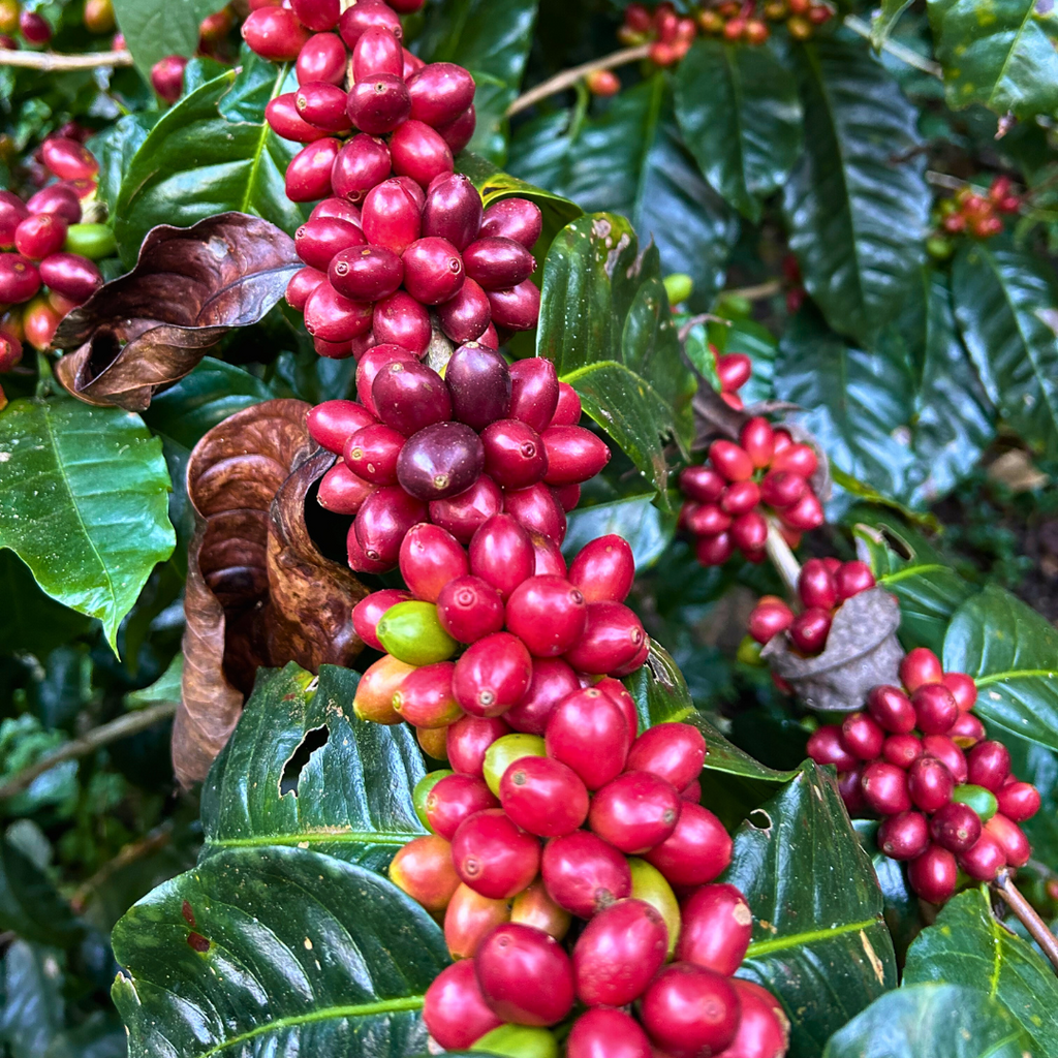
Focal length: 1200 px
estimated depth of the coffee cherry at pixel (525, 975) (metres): 0.150
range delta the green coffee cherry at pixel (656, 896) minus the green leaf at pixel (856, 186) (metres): -0.282
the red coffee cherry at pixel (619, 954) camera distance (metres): 0.150
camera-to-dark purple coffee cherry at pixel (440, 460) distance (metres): 0.172
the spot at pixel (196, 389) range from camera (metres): 0.274
